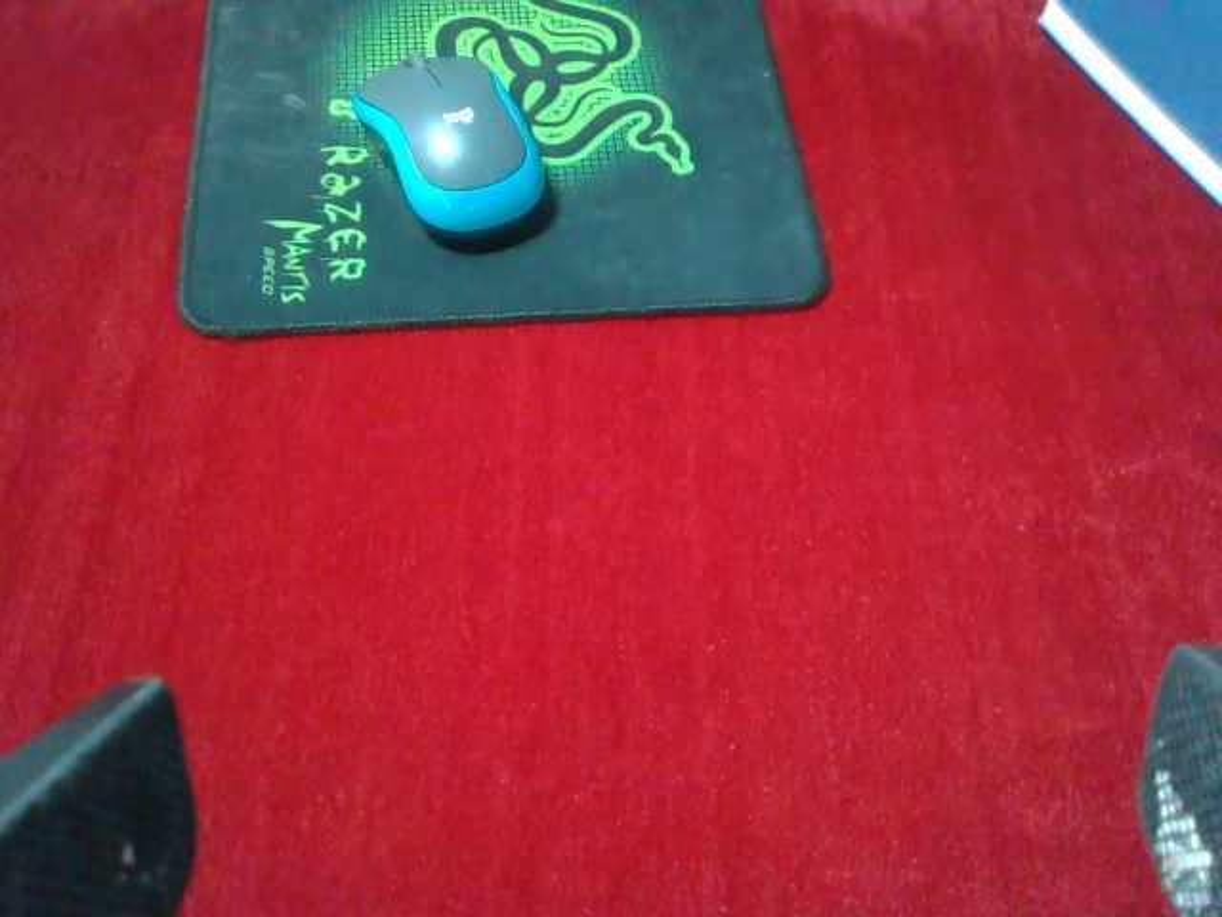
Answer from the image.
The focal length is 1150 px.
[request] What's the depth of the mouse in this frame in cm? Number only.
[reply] 43.0
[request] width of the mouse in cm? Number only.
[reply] 5.2
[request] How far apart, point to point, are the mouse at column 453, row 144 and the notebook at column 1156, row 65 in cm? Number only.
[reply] 29.9
